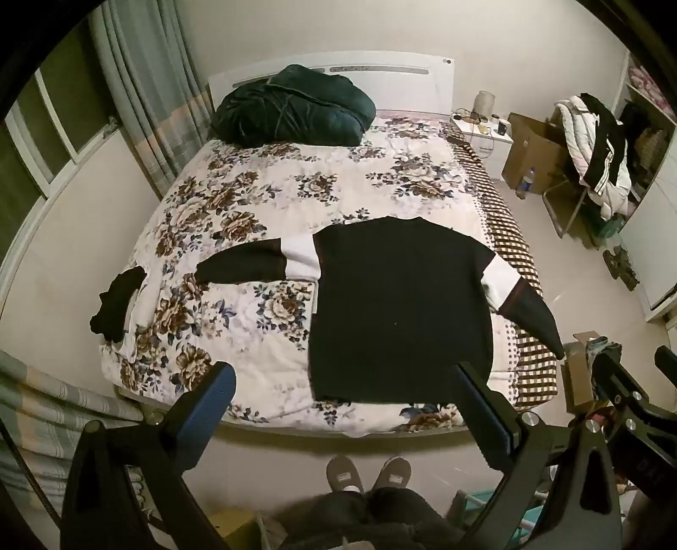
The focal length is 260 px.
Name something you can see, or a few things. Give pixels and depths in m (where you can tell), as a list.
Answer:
- cardboard box (535, 151): 1.370 m
- curtain (139, 81)
- bottle (525, 181): 1.586 m
- sweater (402, 308): 0.745 m
- bed (270, 185): 1.102 m
- small dark garment (116, 306): 0.673 m

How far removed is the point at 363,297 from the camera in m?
0.776

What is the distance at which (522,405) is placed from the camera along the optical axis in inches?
23.32

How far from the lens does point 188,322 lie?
0.776 m

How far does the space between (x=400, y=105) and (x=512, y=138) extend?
988mm

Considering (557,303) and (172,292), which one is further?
(557,303)

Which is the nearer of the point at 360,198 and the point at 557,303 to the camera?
the point at 360,198

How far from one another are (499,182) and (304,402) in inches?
88.90

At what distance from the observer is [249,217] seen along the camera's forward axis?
1.002 m

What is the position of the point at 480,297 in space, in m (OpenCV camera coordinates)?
(0.438, 0.031, 0.727)

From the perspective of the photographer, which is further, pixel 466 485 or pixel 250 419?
pixel 466 485

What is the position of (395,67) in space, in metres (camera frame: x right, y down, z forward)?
(0.392, -1.545, 1.305)

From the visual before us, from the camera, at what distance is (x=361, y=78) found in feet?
4.558

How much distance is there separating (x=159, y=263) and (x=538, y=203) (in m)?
2.690

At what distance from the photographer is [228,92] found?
1.461 m

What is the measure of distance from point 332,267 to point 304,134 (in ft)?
2.905

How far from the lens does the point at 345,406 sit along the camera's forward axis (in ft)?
2.141

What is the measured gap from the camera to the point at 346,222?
0.958 metres
